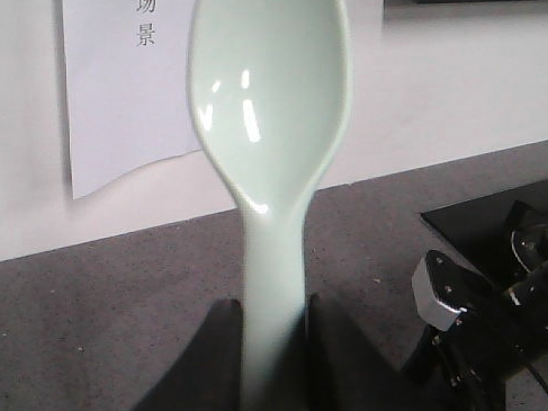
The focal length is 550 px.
Along the camera's viewing axis, the spoon at (270, 117) is 13.1 centimeters out.
Measured from the camera, the white paper sheet at (114, 94) is 55.0 centimeters away.
The depth of the spot at (68, 232) exceeds that of the spot at (533, 297) by 23.2 centimeters.
The estimated distance from the spot at (501, 30) to the spoon at (270, 117) is 80.5 centimeters.
Seen from the camera, of the spot at (501, 30) and the spot at (118, 57) the further one is the spot at (501, 30).
Comparing the spot at (323, 198) with the spot at (375, 410), the nearer to the camera is the spot at (375, 410).
From where the picture was taken, the spot at (277, 45) is about 13.3 centimeters away.
